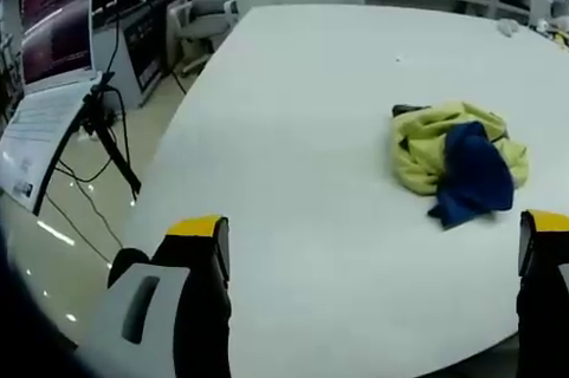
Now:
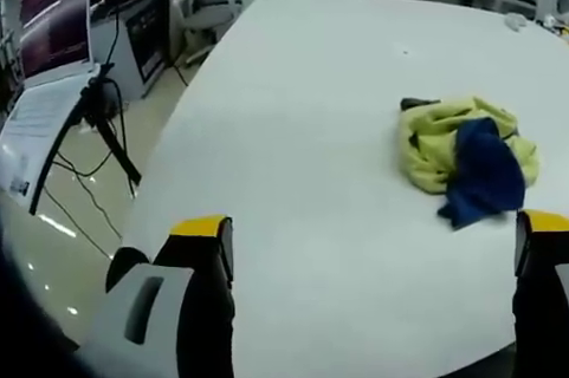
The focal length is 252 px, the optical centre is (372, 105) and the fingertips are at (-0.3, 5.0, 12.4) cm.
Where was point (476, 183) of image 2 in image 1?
[465, 185]
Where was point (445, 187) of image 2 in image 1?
[435, 188]
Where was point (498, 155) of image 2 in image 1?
[487, 157]
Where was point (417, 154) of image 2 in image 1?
[407, 157]
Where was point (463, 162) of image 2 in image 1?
[452, 164]
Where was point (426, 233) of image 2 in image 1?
[417, 234]
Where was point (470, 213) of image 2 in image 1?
[460, 213]
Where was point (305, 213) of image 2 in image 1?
[299, 215]
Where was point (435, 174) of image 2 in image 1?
[426, 176]
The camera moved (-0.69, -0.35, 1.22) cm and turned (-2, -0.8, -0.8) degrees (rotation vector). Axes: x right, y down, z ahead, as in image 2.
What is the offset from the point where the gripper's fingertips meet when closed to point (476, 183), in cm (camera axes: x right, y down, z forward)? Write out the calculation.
Match in image 1: (465, 185)
Lens distortion: too large to triangulate
Depth ≈ 27.4 cm
Right of the camera ≈ 12.5 cm
Down from the camera ≈ 9.4 cm
Offset = (right, down, depth) - fingertips = (12.5, 9.4, 27.4) - (-0.3, 5.0, 12.4) = (12.8, 4.4, 15.0) cm
If I closed now, would that point be between the fingertips? no
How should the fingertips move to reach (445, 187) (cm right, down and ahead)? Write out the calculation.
Match in image 1: (435, 188)
Lens distortion: small
With the camera's turn undone = (435, 188) rotated by (2, 0.8, 0.8) degrees = (437, 180)
Shift in x = 437 - 445 = -8 px, too small to triangulate
Depth ≈ 28.9 cm
Right of the camera ≈ 9.0 cm
Down from the camera ≈ 10.1 cm
Offset = (right, down, depth) - fingertips = (9.0, 10.1, 28.9) - (-0.3, 5.0, 12.4) = (9.3, 5.1, 16.5) cm
If I closed now, would that point be between the fingertips? no
